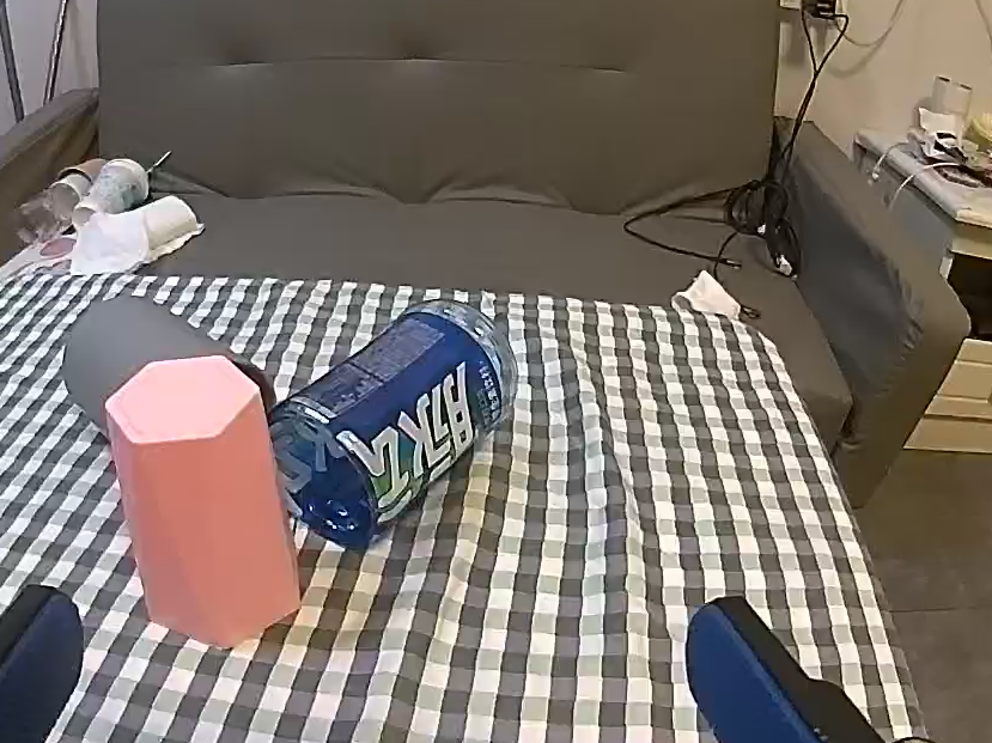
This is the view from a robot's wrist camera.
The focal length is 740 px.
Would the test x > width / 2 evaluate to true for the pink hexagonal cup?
no
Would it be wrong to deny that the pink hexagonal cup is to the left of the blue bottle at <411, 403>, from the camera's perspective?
yes
